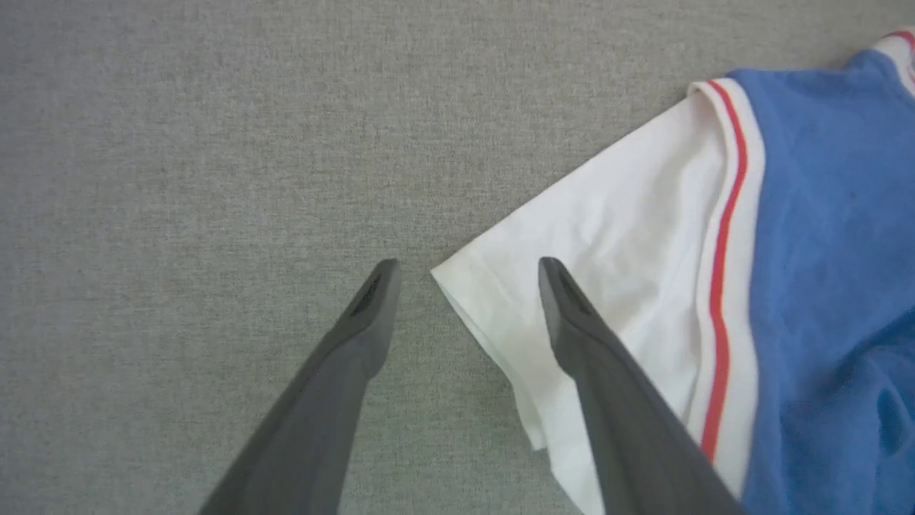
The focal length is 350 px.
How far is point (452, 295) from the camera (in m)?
0.131
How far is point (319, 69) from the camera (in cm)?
13.4
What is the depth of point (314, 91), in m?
0.134
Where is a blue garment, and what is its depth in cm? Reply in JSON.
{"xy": [833, 258], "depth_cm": 13.6}
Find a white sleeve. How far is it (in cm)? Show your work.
Location: (617, 220)
Endpoints: (559, 181), (695, 381)
Span in pixels = sqrt((695 - 559)^2 + (381 - 181)^2) = 242 px
Physical span: about 9.1 cm
Depth = focal length * physical span / span in pixels = 350 * 9.1 / 242 = 13.2 cm
